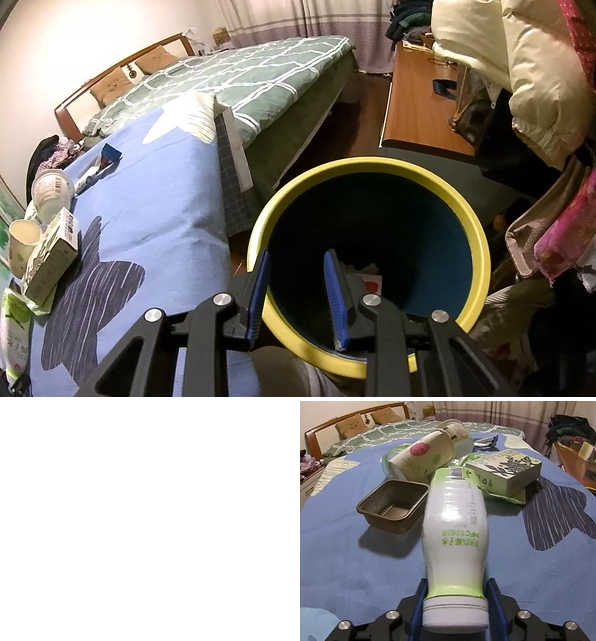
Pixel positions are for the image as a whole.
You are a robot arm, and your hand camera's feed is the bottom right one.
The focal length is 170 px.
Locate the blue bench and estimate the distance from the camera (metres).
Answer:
(323, 560), 0.147 metres

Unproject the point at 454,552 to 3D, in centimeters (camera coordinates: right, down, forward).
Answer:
(0.4, 1.8, 9.4)

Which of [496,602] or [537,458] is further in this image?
[537,458]

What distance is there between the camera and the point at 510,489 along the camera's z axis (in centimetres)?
20.3

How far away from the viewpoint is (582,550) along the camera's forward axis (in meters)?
0.145

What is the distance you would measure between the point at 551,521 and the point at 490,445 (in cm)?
27.8

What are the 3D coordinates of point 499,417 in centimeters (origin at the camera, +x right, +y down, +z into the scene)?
(90.2, -195.6, 251.4)

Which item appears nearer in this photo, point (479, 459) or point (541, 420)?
point (479, 459)

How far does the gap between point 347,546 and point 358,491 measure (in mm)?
138

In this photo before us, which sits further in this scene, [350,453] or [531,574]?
[350,453]

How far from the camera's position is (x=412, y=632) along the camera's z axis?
6.1 centimetres

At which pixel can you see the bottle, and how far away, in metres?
[456,533], 0.098 metres

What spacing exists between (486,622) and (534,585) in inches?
2.88

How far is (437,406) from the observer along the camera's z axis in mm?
2889

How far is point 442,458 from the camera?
0.227 meters

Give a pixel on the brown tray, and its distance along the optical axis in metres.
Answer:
(393, 506), 0.204 metres

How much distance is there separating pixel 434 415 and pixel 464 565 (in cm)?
378.0

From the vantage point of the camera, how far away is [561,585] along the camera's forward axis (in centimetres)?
11.7

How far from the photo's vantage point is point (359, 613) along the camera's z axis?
105mm

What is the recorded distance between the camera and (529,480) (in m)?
0.232
